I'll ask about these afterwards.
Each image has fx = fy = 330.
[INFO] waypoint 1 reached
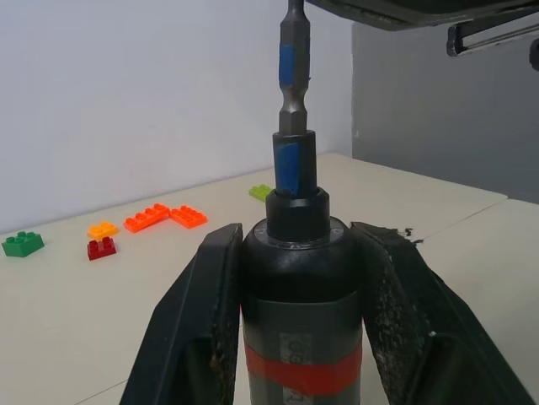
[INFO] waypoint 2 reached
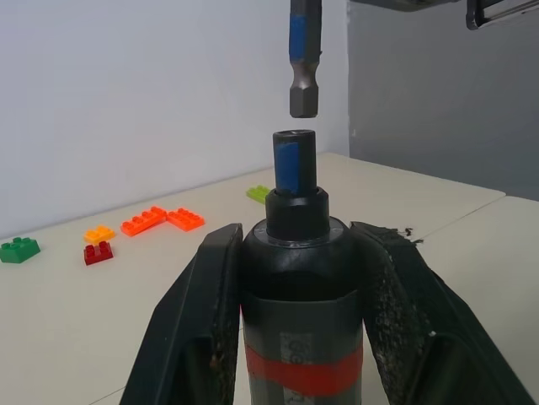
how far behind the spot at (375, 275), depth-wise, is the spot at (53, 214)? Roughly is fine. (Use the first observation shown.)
about 466 mm
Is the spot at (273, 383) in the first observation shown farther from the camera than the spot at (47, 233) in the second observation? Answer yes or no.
no
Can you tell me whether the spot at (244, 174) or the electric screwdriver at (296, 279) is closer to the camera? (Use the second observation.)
the electric screwdriver at (296, 279)
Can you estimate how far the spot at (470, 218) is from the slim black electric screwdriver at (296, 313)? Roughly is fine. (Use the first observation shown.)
about 433 mm
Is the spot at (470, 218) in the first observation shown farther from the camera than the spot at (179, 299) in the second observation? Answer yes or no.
yes
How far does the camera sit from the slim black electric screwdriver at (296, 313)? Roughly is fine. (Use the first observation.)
about 78 mm
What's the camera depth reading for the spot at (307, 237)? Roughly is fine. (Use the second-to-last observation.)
about 81 mm
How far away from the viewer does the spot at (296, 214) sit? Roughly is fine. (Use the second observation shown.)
about 82 mm
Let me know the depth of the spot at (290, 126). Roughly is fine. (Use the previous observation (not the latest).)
about 78 mm
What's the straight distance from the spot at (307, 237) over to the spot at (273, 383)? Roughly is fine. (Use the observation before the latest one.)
about 39 mm
